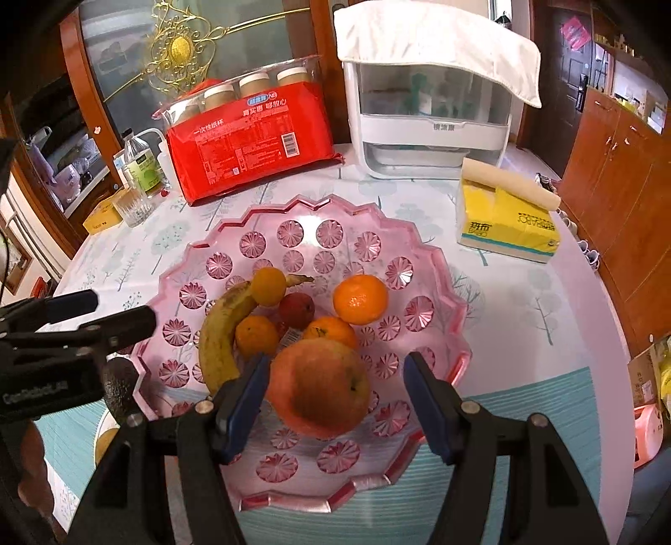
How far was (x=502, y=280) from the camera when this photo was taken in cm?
25.2

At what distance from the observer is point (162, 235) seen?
15.04 inches

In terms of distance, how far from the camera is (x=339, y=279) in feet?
0.846

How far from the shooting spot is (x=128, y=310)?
104 millimetres

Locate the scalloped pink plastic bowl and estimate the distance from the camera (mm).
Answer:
[418,269], 206 mm

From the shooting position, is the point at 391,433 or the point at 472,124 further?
the point at 472,124

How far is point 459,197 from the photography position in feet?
0.994

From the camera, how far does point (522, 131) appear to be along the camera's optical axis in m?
1.891

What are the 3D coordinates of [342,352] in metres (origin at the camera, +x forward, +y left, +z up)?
(0.156, -0.004, -0.040)

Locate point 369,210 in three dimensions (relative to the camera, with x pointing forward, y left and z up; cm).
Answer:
(23.6, -3.1, 7.5)

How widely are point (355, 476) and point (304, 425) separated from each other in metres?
0.044

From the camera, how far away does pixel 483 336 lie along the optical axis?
8.62 inches

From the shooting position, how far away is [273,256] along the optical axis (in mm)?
269

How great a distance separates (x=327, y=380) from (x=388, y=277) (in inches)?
4.76

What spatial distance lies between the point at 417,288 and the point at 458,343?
2.57 inches

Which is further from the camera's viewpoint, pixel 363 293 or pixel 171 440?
pixel 363 293

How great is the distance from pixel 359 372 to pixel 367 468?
0.061 m

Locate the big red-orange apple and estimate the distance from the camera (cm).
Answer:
[318,387], 13.8 cm

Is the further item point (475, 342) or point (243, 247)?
point (243, 247)
